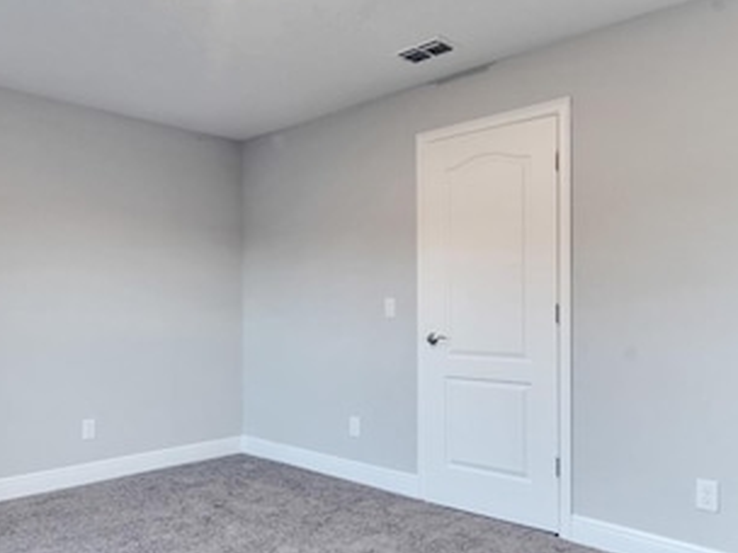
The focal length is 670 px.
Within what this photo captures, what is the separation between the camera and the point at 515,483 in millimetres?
3554

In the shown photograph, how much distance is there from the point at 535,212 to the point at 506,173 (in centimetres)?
28

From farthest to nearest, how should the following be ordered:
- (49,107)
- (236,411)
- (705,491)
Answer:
(236,411)
(49,107)
(705,491)

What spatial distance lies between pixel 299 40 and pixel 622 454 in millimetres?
2493

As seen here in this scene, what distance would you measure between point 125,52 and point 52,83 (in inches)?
29.8

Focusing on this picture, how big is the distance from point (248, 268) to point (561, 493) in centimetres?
284

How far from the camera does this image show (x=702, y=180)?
9.80 ft

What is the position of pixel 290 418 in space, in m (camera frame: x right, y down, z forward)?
(-0.58, 1.03, 4.78)

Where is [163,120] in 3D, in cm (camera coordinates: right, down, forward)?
(-145, -109, 462)

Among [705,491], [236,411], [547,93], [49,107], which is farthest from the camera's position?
[236,411]

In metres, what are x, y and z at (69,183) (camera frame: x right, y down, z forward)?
(-1.93, -0.60, 4.18)

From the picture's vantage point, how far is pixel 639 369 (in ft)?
10.3

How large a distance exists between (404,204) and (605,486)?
1.94 metres

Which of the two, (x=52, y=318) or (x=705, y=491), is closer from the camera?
(x=705, y=491)

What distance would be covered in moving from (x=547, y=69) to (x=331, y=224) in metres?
1.74

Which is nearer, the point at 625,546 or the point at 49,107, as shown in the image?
the point at 625,546

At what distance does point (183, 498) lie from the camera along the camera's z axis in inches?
152

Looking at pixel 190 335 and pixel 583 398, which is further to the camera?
pixel 190 335

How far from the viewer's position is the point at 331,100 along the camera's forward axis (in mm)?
4298

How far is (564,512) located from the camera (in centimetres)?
334

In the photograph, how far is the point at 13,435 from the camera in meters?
3.83

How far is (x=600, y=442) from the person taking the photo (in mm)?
3244

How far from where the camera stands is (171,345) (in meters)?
4.69
